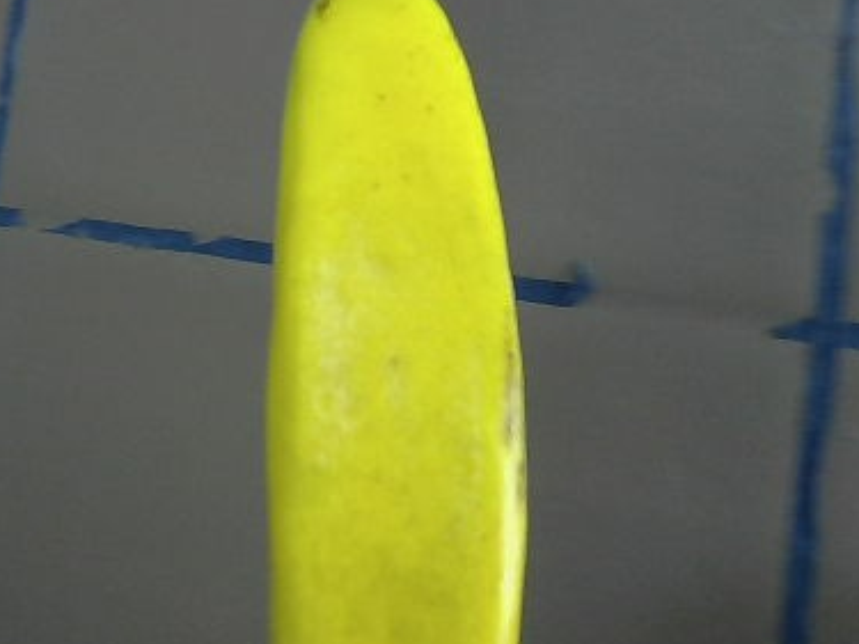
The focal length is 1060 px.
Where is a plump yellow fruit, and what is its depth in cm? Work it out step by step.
Position in the image: (399, 484)
Edges: (271, 366), (521, 366)
Apparent span = 521 − 271 = 250 px
Real span ≈ 2.9 cm
Depth = focal length × real span ÷ apparent span = 1060 × 2.9 ÷ 250 = 12.3 cm
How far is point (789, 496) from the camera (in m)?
0.394
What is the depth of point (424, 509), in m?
0.111
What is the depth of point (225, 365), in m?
0.491
